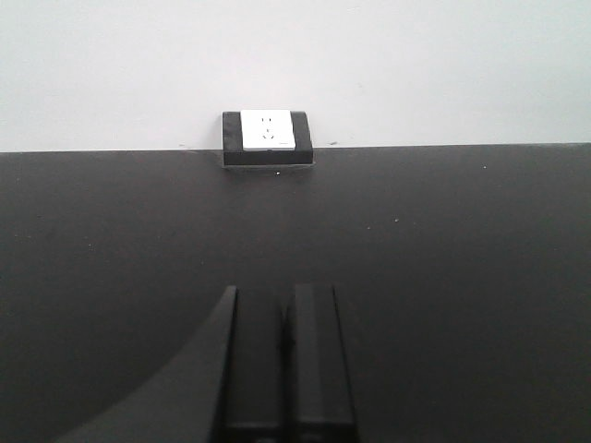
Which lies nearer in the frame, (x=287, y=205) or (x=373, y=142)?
(x=287, y=205)

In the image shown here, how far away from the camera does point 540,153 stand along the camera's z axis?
2.766 feet

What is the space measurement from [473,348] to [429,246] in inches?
6.31

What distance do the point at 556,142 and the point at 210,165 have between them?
68.0 cm

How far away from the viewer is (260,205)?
1.962 feet

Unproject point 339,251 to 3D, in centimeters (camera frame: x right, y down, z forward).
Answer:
(5.9, 5.5, 49.5)

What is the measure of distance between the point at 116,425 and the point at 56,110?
2.557 feet

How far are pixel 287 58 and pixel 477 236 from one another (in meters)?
0.420

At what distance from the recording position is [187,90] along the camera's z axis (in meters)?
0.761

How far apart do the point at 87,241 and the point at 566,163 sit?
0.764m

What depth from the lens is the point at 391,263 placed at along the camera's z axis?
0.475 metres

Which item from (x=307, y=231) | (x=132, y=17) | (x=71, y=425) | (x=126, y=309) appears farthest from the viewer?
(x=132, y=17)

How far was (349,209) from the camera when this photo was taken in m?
0.593

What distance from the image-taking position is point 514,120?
0.868 metres

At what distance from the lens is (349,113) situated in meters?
0.817

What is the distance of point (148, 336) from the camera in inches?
14.35

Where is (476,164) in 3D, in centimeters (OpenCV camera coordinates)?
(32.3, -6.1, 77.3)

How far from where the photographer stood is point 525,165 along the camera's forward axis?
777 millimetres

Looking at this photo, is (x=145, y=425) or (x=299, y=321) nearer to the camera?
(x=145, y=425)

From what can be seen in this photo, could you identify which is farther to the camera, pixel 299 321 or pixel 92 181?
pixel 92 181

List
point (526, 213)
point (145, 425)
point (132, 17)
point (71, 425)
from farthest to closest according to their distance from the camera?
point (132, 17), point (526, 213), point (71, 425), point (145, 425)

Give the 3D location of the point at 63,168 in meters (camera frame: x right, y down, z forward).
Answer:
(-0.335, -0.049, 0.698)
